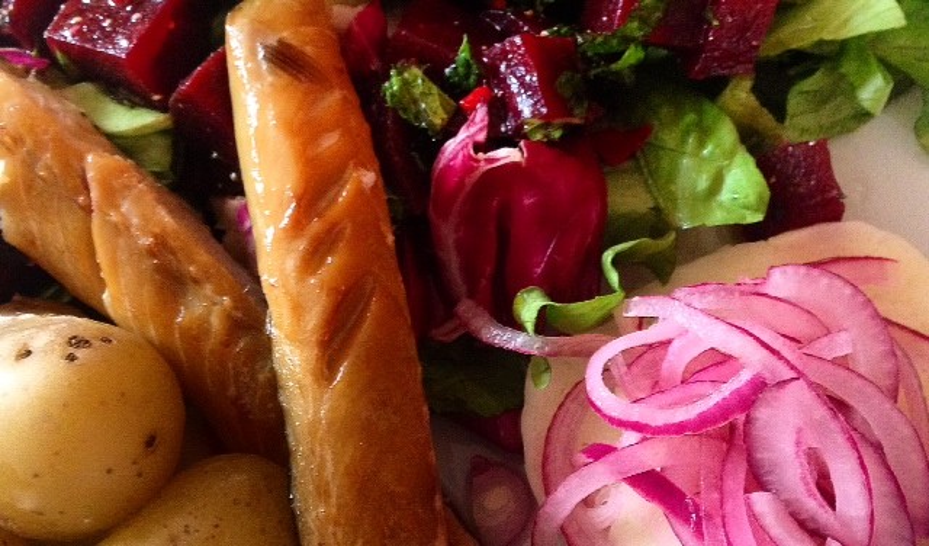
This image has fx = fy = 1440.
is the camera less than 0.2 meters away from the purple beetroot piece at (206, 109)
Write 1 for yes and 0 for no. 0
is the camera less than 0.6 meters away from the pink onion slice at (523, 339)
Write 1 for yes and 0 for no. 1
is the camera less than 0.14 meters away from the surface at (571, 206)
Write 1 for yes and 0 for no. 0
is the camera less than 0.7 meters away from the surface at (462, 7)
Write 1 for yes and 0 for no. 1
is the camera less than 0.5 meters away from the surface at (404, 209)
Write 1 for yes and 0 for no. 1
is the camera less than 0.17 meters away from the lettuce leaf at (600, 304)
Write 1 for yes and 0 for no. 0
